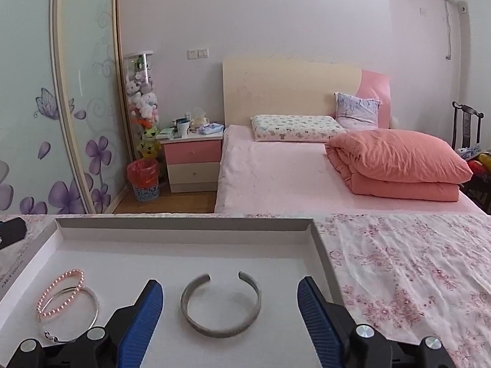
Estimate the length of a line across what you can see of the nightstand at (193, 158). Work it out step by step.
True span ≈ 45.8 cm
Endpoints: (192, 133), (195, 191)
Span in pixels = sqrt((195 - 192)^2 + (191 - 133)^2) = 58 px
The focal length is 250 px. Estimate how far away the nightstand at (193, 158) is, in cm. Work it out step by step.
Depth = focal length * true span / span in pixels = 250 * 45.8 / 58 = 197.4 cm
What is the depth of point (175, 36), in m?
1.652
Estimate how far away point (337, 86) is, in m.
1.769
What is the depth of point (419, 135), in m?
0.974
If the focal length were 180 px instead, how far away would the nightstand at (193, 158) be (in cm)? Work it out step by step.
Depth = focal length * true span / span in pixels = 180 * 45.8 / 58 = 142.1 cm
